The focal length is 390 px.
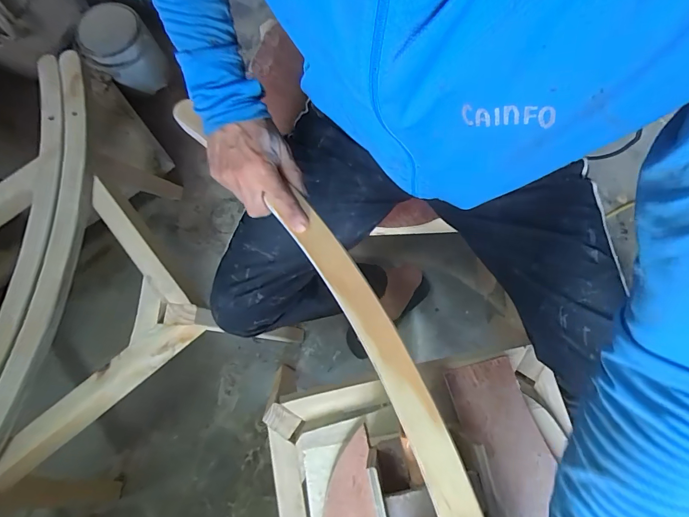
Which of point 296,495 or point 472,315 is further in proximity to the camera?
point 472,315

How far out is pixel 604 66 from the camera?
17.3cm

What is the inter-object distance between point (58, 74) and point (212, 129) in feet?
1.94

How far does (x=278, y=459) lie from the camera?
1.872 ft

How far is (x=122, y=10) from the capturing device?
1.16 metres

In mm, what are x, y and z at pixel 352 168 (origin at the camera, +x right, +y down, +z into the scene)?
(13, -129, 549)

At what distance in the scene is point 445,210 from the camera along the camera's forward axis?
1.911ft

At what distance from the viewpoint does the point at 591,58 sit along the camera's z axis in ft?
0.57

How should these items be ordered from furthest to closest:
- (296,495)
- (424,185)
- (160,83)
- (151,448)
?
(160,83)
(151,448)
(296,495)
(424,185)

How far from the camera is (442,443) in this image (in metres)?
0.36

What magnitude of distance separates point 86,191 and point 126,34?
2.298ft

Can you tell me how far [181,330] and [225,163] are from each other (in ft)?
1.05

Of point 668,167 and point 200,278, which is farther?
point 200,278

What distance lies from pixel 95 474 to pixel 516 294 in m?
1.03

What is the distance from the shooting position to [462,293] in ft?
3.25

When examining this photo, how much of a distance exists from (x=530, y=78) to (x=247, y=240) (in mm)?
447

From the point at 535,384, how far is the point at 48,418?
738 mm

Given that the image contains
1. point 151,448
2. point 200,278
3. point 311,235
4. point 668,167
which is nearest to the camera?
point 668,167

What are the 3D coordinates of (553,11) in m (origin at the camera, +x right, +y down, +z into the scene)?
(0.094, -0.111, 0.166)

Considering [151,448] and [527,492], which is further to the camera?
[151,448]

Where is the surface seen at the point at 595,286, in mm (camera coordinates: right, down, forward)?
(308, 34, 455)

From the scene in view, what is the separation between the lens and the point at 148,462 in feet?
3.01

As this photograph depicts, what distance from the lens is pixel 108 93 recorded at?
3.817ft
